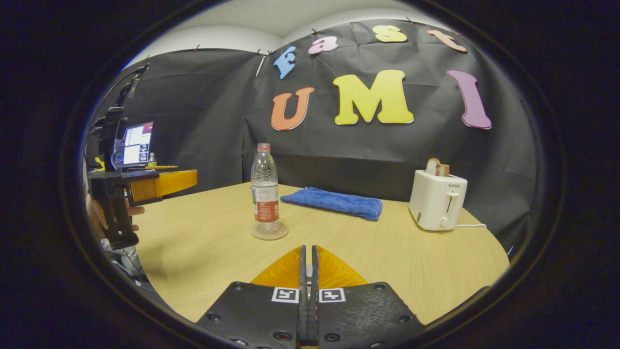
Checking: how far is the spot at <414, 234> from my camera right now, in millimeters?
Close to 308 millimeters.
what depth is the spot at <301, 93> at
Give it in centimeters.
Somewhere near 81 centimeters.
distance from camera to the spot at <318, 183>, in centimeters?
78 centimeters.
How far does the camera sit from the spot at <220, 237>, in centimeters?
30 centimeters or so.
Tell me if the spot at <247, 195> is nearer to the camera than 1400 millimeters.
yes
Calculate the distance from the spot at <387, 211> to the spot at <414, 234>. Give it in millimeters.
Approximately 180 millimeters.
